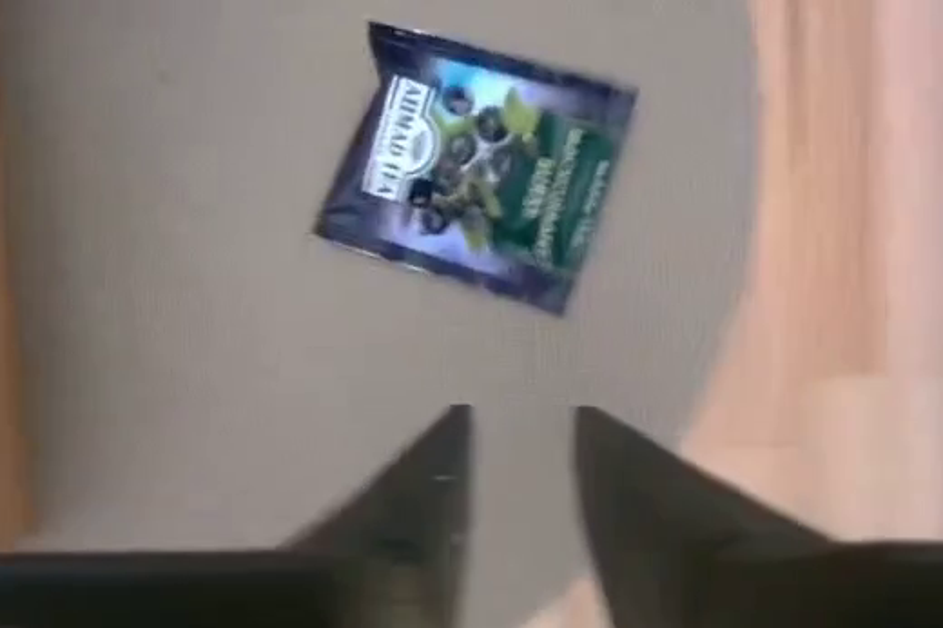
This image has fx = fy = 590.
To pick up the dark navy square tea sachet @ x=468, y=191, how wide is it across (centimeters)? Answer in JSON.
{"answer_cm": 7.3}
